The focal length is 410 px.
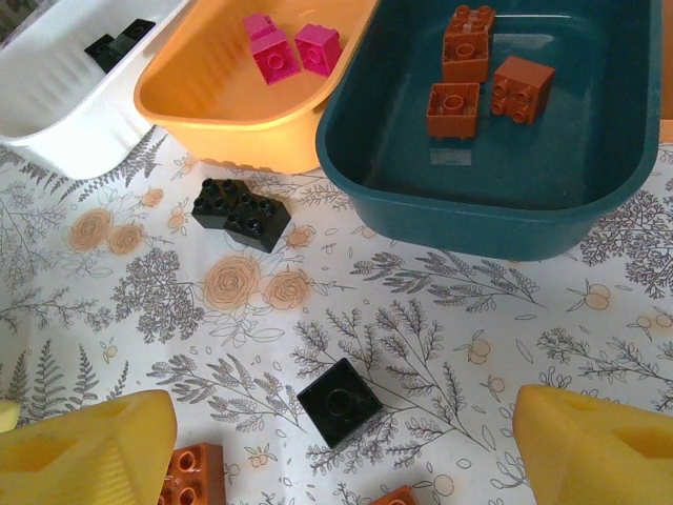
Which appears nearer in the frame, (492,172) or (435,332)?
(435,332)

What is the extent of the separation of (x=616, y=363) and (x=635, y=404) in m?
0.019

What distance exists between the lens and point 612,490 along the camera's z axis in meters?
0.062

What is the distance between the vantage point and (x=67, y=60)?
1.353 feet

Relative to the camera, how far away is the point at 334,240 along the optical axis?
27.2 centimetres

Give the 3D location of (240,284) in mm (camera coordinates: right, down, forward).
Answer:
(-66, 21, 273)

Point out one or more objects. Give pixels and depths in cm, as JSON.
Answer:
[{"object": "teal tray", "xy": [484, 210], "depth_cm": 18.2}, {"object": "lone black lego", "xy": [339, 402], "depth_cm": 20.1}, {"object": "orange-yellow tray", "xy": [210, 95], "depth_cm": 35.7}, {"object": "white tray", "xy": [63, 126], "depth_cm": 29.9}]

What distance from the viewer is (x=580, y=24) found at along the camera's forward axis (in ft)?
0.994

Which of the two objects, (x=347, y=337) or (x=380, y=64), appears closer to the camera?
(x=347, y=337)

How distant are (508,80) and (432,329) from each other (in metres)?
0.166

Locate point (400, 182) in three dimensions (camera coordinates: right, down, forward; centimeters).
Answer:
(4.1, -4.7, 27.9)

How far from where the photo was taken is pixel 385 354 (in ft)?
0.751

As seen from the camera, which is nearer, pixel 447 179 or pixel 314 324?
pixel 314 324

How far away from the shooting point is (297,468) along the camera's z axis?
211mm

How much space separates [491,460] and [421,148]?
0.197 m

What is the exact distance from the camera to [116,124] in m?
0.329

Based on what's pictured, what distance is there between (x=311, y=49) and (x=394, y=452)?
0.293 meters

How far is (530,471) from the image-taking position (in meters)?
0.088
